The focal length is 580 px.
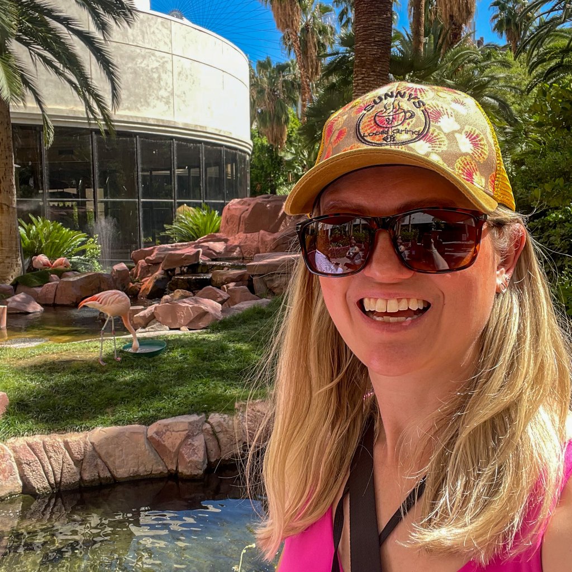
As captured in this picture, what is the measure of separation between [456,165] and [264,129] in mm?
36021

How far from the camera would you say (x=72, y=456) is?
4406mm

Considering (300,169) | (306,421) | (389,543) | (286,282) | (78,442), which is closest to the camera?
(389,543)

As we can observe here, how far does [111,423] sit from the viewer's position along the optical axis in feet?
15.5

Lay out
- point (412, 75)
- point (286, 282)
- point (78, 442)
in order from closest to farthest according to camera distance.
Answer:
point (78, 442) < point (286, 282) < point (412, 75)

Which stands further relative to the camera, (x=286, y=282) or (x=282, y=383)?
(x=286, y=282)

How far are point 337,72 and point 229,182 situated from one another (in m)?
10.1

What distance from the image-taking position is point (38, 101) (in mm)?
14180

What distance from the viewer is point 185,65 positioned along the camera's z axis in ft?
70.2

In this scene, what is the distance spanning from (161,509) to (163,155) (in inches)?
725

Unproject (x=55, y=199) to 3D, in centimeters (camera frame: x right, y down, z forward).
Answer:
(-753, -284, 1894)

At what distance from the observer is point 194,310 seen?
910 centimetres

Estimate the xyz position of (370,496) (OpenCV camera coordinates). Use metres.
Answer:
(0.18, 0.44, 1.22)

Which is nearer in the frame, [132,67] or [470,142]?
[470,142]

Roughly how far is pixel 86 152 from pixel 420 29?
11236 mm

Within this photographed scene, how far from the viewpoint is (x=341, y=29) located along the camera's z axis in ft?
94.4

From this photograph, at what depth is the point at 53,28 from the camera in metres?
12.2

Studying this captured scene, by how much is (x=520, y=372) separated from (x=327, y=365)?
0.53 meters

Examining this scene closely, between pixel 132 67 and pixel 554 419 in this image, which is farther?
pixel 132 67

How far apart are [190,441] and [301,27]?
88.8 feet

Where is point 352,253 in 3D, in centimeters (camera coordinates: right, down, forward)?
(14, -7, 119)

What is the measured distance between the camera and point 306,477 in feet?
4.48

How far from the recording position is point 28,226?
54.1ft
